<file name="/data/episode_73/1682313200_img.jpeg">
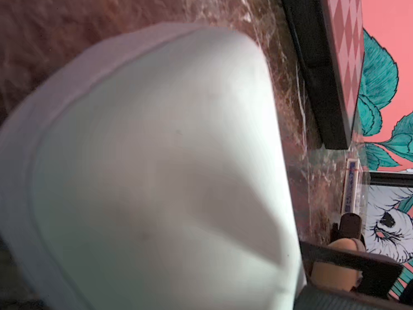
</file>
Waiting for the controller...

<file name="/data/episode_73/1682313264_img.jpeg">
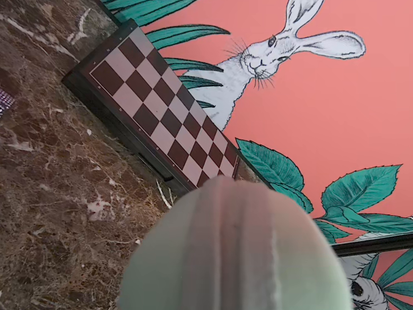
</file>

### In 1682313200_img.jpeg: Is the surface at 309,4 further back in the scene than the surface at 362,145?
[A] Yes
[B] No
B

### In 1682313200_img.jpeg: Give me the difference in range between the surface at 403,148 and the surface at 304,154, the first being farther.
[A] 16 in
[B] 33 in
A

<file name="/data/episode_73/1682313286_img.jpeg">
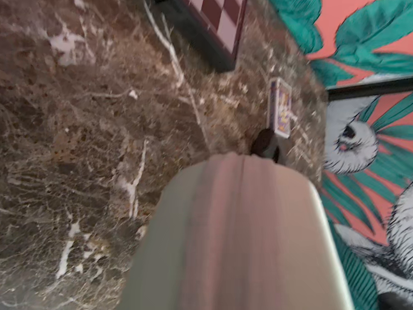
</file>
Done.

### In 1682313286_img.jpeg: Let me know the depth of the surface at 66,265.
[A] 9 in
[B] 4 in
A

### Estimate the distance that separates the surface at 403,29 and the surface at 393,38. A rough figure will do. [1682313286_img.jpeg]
1 in

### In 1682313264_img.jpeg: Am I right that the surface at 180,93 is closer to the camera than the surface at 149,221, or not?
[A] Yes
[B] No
B

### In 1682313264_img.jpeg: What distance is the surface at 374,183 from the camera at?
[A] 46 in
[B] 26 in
B

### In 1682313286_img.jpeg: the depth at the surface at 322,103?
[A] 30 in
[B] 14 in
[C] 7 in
A

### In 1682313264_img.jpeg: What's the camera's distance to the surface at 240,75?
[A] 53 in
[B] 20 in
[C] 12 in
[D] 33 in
B

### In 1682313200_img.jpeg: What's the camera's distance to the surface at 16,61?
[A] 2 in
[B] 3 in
B

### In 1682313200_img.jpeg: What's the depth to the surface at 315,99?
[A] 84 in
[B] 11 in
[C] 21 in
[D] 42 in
B

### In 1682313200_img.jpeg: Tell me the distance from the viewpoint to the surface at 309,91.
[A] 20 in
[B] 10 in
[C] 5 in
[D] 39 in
B

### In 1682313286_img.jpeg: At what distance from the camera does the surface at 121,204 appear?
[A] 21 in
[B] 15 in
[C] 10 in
C

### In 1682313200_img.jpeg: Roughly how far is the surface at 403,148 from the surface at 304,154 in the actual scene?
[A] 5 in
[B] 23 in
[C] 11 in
B

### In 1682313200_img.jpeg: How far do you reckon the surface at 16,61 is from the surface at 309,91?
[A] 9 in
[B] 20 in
A

